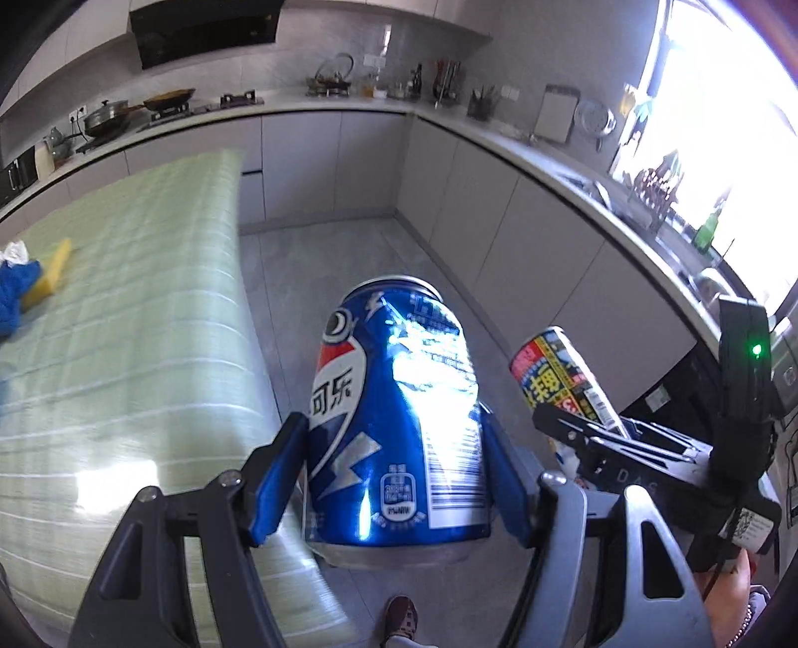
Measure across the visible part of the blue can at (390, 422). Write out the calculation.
True span ≈ 5.7 cm
Endpoints: (310, 425), (479, 419)
Span in the image = √((479 - 310)² + (425 - 419)²) = 169 px
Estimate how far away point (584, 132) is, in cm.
101.7
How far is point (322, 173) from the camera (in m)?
1.549
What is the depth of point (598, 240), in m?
0.751
